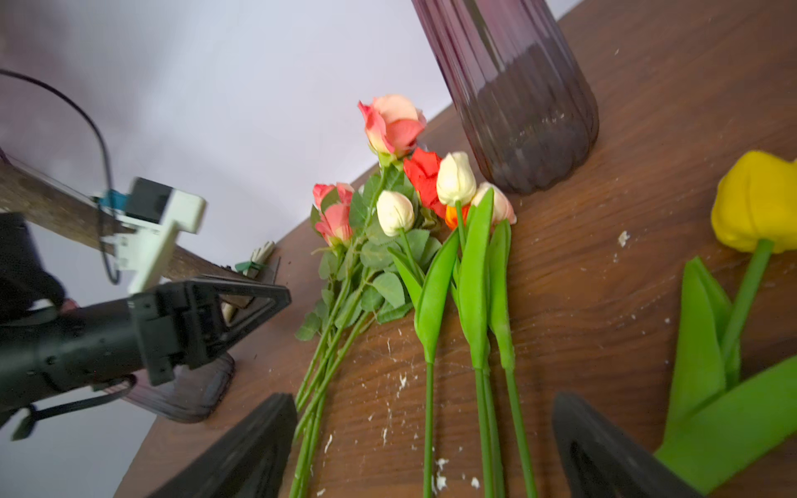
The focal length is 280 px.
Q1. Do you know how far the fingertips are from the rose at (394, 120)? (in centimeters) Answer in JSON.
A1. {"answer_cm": 28.4}

